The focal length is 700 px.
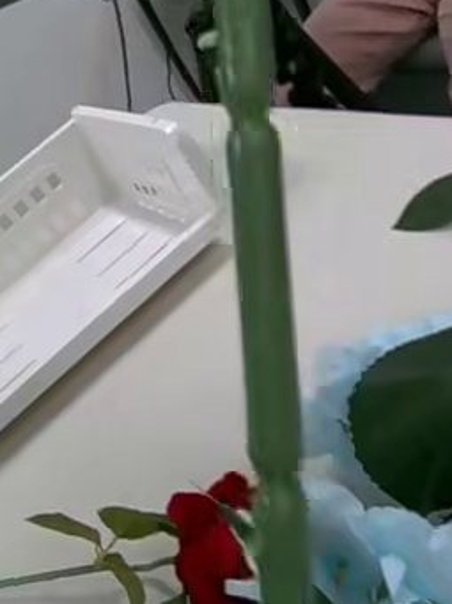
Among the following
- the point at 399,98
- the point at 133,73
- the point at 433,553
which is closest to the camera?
the point at 433,553

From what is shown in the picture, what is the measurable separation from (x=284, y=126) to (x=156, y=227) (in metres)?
0.19

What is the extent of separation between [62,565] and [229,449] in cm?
14.0

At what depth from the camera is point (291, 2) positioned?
1814mm

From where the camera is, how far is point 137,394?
0.57m

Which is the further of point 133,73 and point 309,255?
point 133,73

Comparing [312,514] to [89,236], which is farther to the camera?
[89,236]

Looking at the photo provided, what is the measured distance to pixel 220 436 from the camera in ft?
1.61

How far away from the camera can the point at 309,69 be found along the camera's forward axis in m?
1.02

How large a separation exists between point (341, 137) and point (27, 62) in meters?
1.76

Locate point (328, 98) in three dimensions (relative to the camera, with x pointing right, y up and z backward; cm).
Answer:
(15.6, 31.0, -106.3)

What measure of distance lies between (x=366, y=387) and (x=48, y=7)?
2.17 m

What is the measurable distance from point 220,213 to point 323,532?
425mm

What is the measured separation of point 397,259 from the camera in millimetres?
537

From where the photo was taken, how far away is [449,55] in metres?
1.29

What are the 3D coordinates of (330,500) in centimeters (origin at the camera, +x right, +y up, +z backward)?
(3.9, -7.5, -26.4)

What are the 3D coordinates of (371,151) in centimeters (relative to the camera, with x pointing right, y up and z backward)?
(13.8, 14.4, -66.9)

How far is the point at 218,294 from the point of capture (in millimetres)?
620

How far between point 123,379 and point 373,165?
11.84 inches

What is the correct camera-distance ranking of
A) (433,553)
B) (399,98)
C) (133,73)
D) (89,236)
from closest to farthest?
(433,553), (89,236), (399,98), (133,73)

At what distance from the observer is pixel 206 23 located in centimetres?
104.8

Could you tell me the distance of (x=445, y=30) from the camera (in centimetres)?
129.9

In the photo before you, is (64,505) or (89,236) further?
(89,236)
